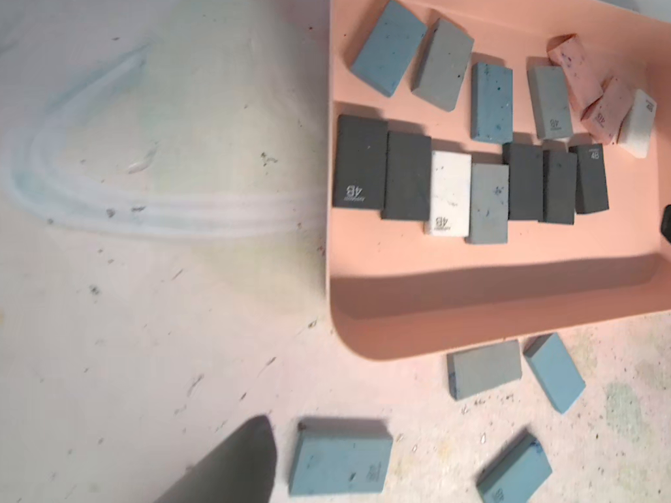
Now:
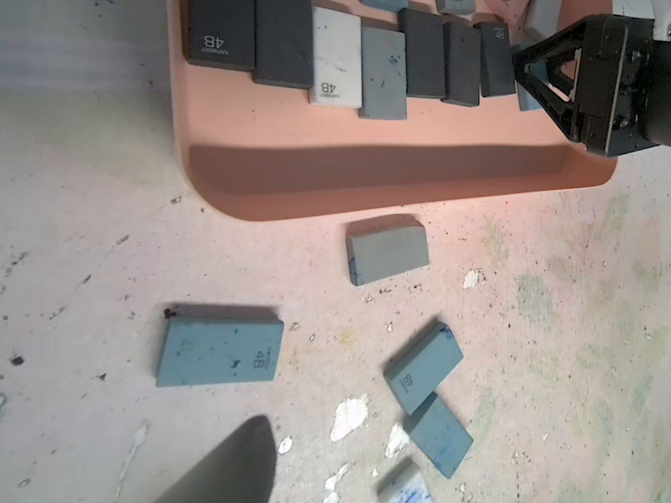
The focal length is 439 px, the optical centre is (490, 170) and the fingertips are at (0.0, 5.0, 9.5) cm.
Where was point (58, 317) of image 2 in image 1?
[221, 430]
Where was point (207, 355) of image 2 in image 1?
[330, 468]
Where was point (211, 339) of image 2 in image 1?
[334, 453]
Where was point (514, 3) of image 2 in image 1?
[609, 123]
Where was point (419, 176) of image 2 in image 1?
[515, 294]
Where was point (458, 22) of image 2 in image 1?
[556, 148]
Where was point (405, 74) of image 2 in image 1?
[508, 202]
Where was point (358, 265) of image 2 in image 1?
[457, 380]
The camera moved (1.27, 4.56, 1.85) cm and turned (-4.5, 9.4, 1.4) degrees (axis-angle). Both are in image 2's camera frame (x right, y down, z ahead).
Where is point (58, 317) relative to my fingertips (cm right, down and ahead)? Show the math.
Match in image 1: (221, 430)
Lens distortion: small, but non-square pixels can throw off triangulation
Depth ~ 16.3 cm
Right of the camera ~ -16.1 cm
Down from the camera ~ 5.1 cm
From the fingertips = (right, down, depth) - fingertips = (-16.1, 5.1, 16.3) - (0.0, 5.0, 9.5) = (-16.1, 0.1, 6.8) cm
Would closing now pinch that exact spot? no
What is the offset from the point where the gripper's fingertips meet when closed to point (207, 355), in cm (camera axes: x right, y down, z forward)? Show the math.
Match in image 1: (330, 468)
Lens distortion: small, but non-square pixels can throw off triangulation
Depth ~ 18.4 cm
Right of the camera ~ -11.8 cm
Down from the camera ~ 7.2 cm
From the fingertips = (right, down, depth) - fingertips = (-11.8, 7.2, 18.4) - (0.0, 5.0, 9.5) = (-11.8, 2.2, 8.9) cm
Would closing now pinch that exact spot? no
